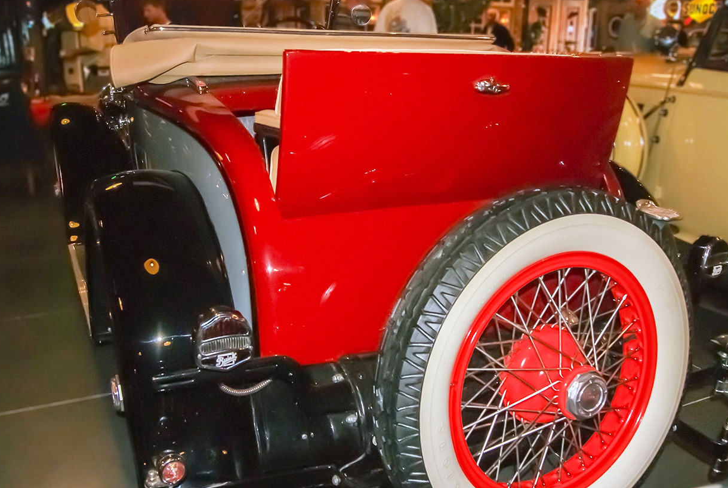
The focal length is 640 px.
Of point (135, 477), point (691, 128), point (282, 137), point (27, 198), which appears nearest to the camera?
point (282, 137)

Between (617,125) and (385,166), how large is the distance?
0.73m

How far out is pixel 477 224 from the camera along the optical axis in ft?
4.56

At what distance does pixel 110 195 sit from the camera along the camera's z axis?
5.72ft

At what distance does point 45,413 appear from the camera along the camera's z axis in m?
2.58

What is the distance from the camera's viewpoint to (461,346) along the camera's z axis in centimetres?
137

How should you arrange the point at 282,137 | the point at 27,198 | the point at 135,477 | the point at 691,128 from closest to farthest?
the point at 282,137 < the point at 135,477 < the point at 691,128 < the point at 27,198

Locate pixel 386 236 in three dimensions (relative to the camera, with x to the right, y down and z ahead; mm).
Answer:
(60, -21, 1747)

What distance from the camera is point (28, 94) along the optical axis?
839cm

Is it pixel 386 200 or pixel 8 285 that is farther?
pixel 8 285

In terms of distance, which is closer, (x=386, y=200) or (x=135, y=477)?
(x=386, y=200)

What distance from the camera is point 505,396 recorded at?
5.29 ft

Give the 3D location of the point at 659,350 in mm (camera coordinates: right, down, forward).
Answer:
(750, 270, 1644)

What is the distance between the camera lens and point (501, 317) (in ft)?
4.74

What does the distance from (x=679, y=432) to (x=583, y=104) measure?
1.02m

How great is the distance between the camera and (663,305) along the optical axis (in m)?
1.61

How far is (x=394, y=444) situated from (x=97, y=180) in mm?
1158

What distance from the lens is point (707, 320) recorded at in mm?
3463

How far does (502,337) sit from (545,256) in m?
0.69

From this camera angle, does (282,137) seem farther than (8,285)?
No

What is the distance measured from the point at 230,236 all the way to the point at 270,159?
279 millimetres

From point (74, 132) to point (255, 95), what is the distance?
130 centimetres

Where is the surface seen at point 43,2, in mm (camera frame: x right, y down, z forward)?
(-4567, -3445, 9093)
